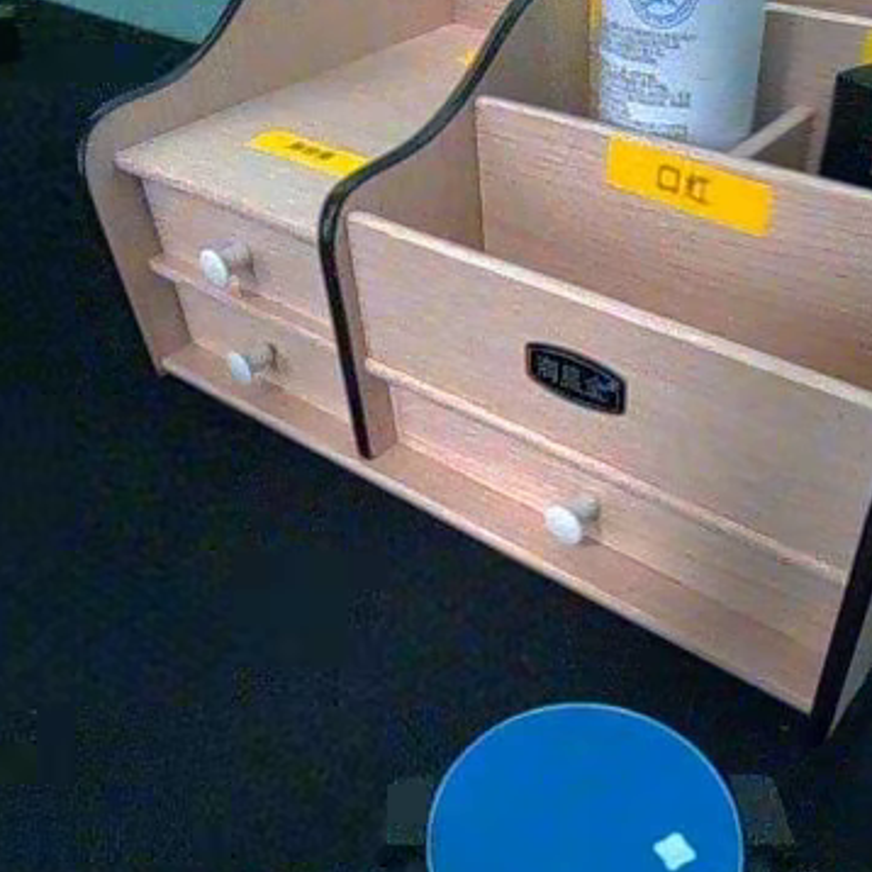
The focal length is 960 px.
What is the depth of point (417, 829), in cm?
14.5
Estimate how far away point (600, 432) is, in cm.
24.6
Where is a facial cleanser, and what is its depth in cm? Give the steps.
Location: (685, 25)
Edges: (600, 34), (763, 38)
Apparent size = sqrt((763 - 600)^2 + (38 - 34)^2) = 163 px
True size: about 4.3 cm
Depth = focal length * true size / apparent size = 960 * 4.3 / 163 = 25.3 cm
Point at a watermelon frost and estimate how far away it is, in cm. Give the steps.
Location: (585, 848)
Edges: (427, 850), (744, 850)
Apparent size = 744 - 427 = 317 px
True size: about 4.6 cm
Depth = focal length * true size / apparent size = 960 * 4.6 / 317 = 13.9 cm
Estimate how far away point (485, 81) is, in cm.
28.4
